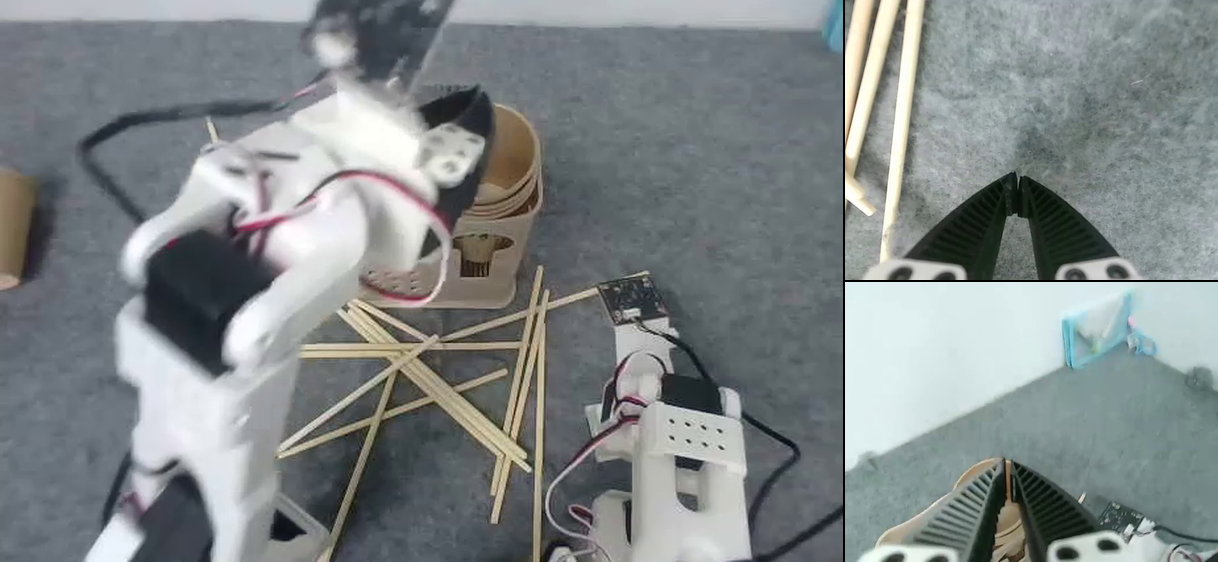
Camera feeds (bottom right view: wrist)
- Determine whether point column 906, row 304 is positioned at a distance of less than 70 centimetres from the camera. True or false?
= true
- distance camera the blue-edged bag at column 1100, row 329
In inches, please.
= 26.3
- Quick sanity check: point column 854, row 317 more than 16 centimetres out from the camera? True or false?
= true
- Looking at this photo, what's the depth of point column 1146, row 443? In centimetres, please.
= 48.3
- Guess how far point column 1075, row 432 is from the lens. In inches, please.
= 19.7
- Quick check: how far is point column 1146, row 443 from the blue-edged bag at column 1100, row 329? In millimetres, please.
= 332
